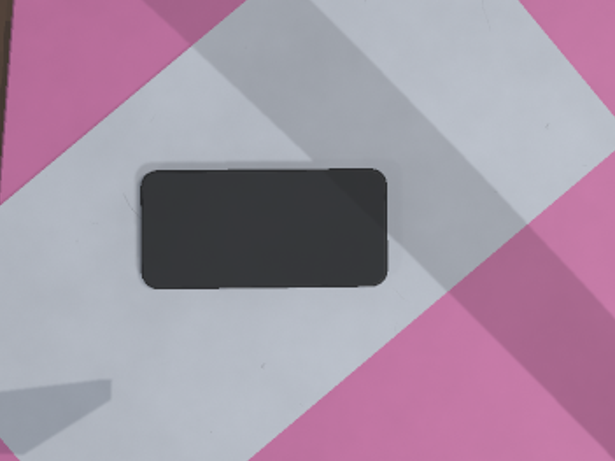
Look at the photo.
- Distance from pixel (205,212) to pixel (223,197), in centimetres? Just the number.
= 1.4
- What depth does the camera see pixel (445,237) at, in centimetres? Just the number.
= 42.6
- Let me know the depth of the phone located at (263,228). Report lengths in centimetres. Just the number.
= 41.9
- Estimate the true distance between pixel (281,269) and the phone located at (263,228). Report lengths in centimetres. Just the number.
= 2.6
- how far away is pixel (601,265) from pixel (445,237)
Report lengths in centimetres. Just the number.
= 9.7
